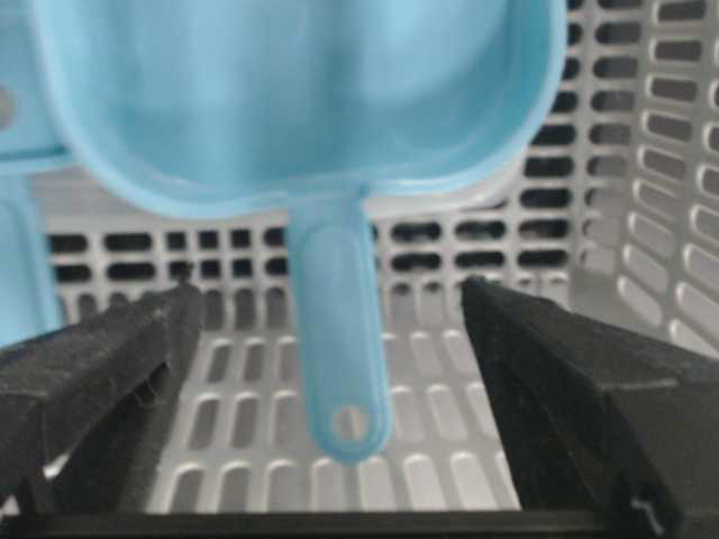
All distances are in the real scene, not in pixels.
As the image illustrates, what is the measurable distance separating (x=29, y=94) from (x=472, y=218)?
0.18 m

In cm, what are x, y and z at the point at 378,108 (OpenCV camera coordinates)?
(1.0, -5.0, 22.8)

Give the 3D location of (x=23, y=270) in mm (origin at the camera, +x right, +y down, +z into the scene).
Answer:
(-107, 2, 235)

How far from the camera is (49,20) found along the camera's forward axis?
0.640ft

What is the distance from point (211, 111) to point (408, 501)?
0.14 metres

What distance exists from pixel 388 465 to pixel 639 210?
0.473 ft

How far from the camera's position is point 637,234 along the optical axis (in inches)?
11.51

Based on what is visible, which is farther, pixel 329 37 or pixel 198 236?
pixel 198 236

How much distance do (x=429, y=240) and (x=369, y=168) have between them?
0.10 m

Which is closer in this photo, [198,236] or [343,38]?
[343,38]

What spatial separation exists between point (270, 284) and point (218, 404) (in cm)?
6.4

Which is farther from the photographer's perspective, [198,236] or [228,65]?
[198,236]

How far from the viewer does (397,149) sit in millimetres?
229

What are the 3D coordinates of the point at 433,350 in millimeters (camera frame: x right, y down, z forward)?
(37, 36, 302)

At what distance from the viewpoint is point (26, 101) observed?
8.82 inches

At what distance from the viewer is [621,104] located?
0.972 ft

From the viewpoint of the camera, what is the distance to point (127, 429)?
135 millimetres

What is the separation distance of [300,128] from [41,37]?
7.9cm

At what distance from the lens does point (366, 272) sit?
21.4cm

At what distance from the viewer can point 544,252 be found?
1.066 ft

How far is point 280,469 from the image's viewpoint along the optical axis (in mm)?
249
